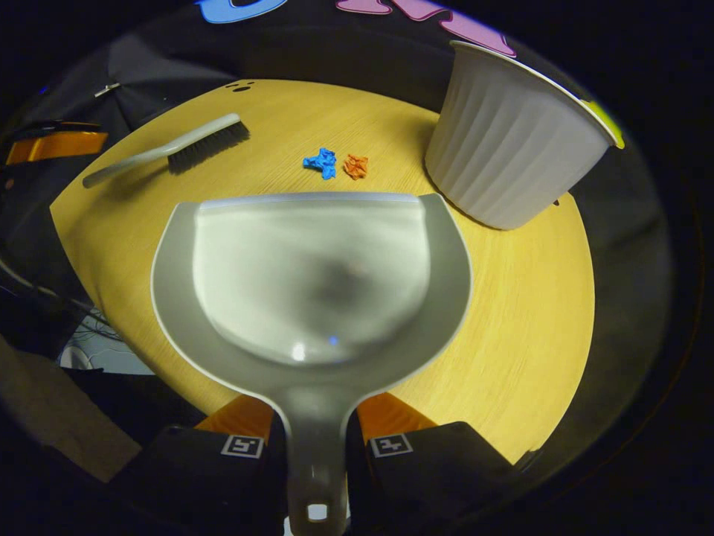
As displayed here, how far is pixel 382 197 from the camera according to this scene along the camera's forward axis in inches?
7.04

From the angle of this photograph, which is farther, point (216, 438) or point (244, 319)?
point (244, 319)

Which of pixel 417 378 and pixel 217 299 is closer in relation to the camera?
pixel 217 299

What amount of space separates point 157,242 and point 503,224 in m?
0.428

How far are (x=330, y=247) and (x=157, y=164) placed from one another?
368 millimetres

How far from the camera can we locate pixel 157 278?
0.369ft

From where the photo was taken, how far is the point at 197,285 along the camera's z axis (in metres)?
0.147

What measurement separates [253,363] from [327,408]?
0.063m

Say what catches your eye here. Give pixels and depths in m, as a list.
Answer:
- dustpan [312,283]: 0.167 m
- trash [326,164]: 0.269 m

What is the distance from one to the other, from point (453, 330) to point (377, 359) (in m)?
0.052

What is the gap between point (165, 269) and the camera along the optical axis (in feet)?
0.400

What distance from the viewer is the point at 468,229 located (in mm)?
276

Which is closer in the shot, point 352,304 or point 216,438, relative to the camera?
point 216,438

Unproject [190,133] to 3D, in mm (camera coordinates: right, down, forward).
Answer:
(-220, -222, 222)

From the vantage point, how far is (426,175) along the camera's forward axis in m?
0.310

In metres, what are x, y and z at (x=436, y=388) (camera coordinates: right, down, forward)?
(0.079, 0.123, 0.187)

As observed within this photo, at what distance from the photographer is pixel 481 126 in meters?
0.174

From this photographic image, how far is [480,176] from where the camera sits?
0.222 meters
